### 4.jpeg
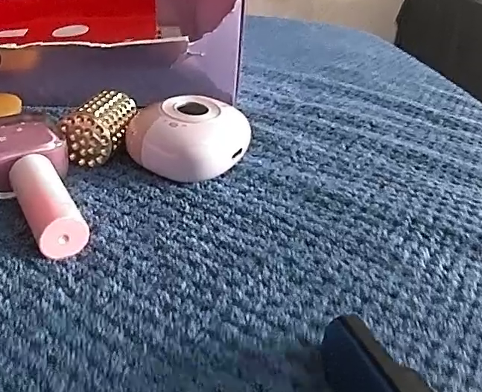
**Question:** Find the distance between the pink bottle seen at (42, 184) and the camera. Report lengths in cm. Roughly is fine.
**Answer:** 14

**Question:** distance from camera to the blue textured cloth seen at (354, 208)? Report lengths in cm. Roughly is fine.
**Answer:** 18

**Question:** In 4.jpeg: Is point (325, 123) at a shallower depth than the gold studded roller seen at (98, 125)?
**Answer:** No.

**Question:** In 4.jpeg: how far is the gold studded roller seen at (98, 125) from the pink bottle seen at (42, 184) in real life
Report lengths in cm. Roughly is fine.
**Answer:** 4

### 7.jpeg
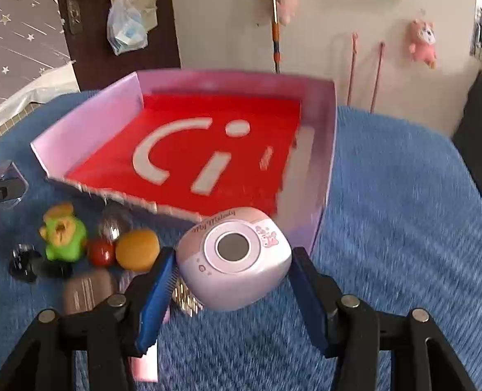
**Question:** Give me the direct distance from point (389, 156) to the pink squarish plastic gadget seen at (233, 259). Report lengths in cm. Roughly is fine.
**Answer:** 26

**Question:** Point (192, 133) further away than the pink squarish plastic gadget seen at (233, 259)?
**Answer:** Yes.

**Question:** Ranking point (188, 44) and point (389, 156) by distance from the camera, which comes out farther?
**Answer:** point (188, 44)

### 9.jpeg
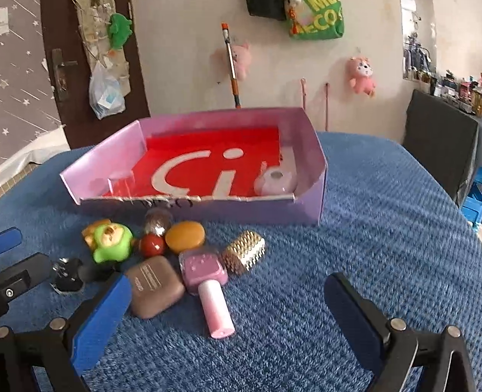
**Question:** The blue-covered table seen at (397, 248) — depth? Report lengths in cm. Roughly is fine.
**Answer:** 18

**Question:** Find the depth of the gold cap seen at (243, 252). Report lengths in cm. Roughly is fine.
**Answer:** 18

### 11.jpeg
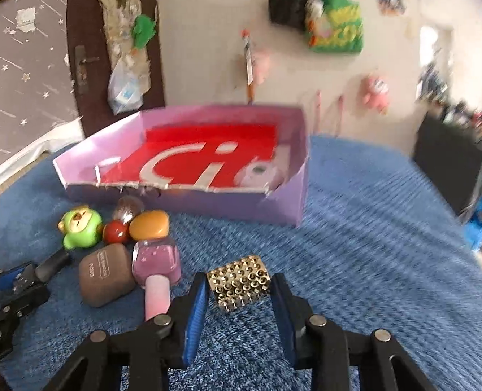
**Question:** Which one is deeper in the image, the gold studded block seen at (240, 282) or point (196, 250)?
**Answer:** point (196, 250)

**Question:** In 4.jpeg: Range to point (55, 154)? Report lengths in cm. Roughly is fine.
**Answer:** 16

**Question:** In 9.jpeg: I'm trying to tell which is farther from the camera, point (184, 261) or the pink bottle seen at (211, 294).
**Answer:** point (184, 261)

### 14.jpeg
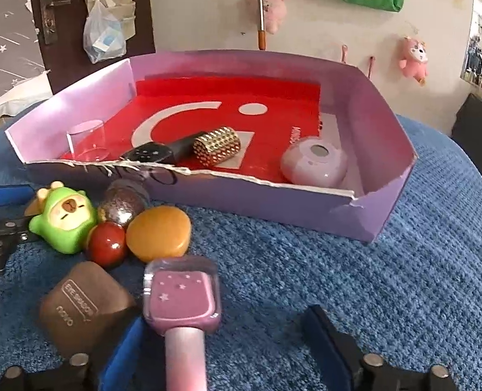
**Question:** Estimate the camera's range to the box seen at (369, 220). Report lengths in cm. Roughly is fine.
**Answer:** 13

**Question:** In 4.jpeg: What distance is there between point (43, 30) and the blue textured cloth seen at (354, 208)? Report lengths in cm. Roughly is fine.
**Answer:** 32

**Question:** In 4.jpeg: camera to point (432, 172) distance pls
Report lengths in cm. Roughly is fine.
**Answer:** 22

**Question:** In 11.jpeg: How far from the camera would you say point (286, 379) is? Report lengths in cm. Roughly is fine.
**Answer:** 9

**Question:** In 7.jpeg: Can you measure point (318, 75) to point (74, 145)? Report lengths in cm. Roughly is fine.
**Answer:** 128

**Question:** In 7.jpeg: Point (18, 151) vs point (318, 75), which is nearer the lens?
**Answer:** point (18, 151)

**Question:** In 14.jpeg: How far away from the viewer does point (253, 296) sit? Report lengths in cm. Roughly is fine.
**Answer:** 12

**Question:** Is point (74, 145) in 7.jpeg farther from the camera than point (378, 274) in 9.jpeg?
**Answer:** Yes.

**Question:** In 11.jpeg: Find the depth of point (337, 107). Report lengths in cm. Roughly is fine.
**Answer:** 121

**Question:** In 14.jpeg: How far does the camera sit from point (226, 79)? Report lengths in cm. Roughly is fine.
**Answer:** 30

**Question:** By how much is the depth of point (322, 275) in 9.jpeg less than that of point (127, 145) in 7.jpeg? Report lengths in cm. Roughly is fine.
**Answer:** 14

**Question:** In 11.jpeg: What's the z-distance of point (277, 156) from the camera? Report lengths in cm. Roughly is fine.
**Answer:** 32

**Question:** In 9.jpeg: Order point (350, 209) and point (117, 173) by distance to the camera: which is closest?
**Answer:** point (350, 209)

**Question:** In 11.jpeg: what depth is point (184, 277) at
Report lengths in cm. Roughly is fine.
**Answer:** 15

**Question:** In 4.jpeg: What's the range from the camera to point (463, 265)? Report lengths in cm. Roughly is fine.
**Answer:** 16

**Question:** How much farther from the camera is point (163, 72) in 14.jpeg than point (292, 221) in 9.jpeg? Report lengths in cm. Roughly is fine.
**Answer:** 9

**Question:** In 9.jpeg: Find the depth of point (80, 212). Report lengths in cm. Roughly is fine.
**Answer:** 28

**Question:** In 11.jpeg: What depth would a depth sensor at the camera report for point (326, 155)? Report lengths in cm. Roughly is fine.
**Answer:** 33

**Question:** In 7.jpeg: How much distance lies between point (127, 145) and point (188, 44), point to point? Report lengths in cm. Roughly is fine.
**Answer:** 134

